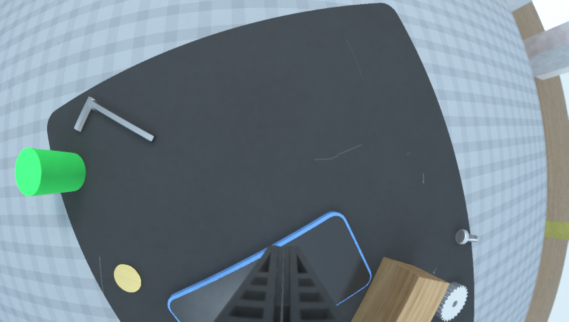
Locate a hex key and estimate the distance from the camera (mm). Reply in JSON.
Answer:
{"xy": [114, 119], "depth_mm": 147}

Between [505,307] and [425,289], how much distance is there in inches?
12.46

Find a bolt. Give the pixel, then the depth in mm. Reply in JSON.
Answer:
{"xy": [464, 237], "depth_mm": 190}

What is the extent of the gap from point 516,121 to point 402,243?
270mm

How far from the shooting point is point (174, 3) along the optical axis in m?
0.16

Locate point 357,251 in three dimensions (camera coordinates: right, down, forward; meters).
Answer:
(0.057, 0.070, 0.174)

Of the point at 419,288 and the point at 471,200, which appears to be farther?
the point at 471,200

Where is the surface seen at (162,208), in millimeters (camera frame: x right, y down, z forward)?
(-88, 34, 158)

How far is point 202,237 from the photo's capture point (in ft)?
0.53

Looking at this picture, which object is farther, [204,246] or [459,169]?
[459,169]

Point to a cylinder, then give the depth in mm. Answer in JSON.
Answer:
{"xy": [48, 172], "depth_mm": 102}

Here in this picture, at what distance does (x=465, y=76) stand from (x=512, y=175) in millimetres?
156

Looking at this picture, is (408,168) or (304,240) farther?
(408,168)

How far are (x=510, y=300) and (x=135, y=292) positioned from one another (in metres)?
0.52

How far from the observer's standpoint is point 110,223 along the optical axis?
15.0cm

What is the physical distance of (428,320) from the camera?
0.461 feet

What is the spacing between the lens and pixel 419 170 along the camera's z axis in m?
0.20

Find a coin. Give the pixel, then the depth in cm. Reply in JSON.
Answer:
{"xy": [127, 278], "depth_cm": 14.8}

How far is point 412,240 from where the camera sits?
19.3 cm

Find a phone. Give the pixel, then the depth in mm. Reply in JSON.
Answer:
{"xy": [320, 249], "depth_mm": 169}

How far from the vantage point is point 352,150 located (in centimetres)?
18.5

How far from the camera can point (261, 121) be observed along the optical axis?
17.3cm

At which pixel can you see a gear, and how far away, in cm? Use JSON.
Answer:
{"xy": [451, 302], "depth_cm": 18.8}
